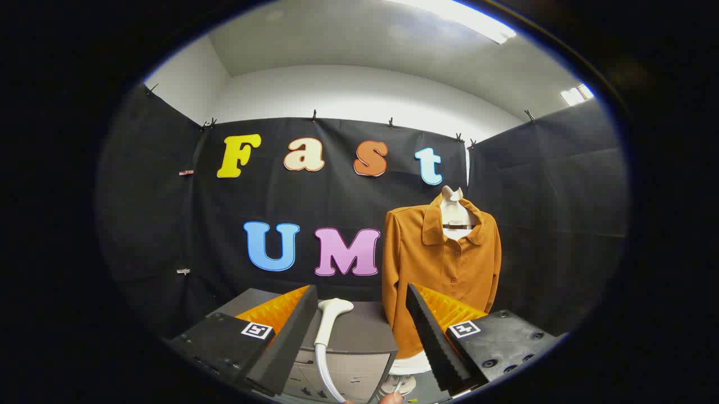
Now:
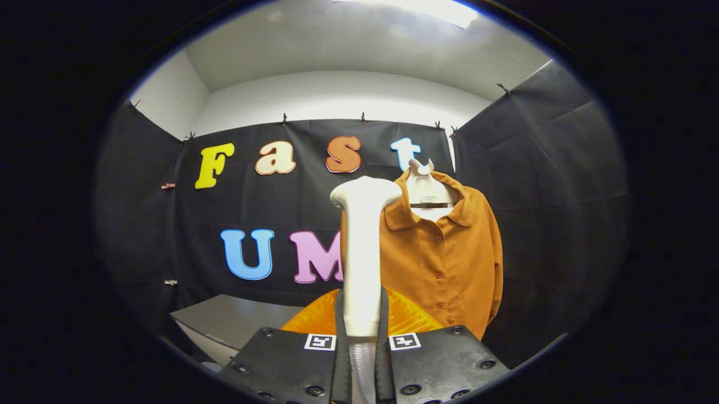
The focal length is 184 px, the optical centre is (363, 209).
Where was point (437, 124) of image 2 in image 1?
[458, 136]
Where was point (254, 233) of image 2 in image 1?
[279, 227]
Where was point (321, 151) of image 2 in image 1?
[349, 153]
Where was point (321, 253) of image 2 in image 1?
[342, 249]
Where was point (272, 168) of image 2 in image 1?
[300, 165]
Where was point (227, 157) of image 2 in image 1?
[253, 148]
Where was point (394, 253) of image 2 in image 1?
[424, 262]
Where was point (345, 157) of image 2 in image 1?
[372, 161]
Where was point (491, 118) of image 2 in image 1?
[511, 140]
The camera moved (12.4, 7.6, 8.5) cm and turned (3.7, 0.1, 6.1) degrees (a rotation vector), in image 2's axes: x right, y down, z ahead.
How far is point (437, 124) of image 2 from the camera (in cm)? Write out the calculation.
Match in image 1: (458, 136)
Lens distortion: too large to triangulate
Depth ≈ 128.3 cm
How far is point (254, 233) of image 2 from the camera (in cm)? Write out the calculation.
Match in image 1: (279, 227)
Lens distortion: too large to triangulate
Depth ≈ 83.0 cm
